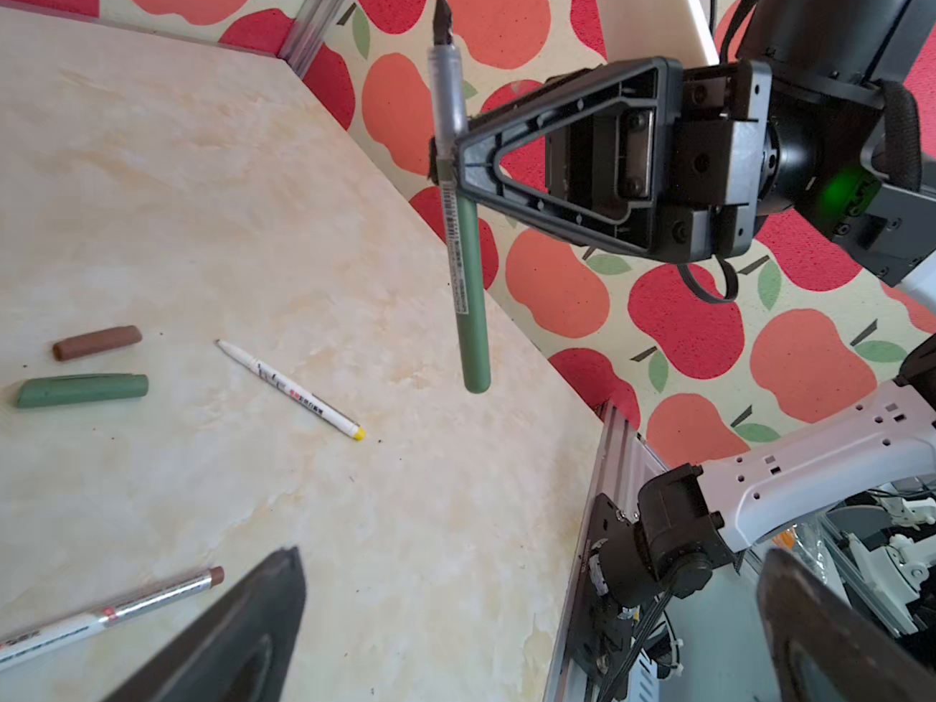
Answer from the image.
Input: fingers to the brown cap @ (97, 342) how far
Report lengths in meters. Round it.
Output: Approximately 0.34 metres
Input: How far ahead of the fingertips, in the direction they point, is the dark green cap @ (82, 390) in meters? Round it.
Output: Approximately 0.17 metres
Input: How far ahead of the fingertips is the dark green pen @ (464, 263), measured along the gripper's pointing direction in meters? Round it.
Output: Approximately 0.09 metres
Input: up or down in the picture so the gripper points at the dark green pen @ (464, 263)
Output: Up
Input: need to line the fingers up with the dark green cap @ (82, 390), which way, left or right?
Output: Left
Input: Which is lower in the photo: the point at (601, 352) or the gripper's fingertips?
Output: The gripper's fingertips
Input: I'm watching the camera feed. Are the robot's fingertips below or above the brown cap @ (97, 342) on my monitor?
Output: Below
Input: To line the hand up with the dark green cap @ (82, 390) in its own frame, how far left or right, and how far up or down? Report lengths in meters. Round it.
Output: 0.26 metres left, 0.08 metres down
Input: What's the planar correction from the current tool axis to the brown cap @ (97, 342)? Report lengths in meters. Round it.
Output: 0.27 metres left, 0.07 metres down
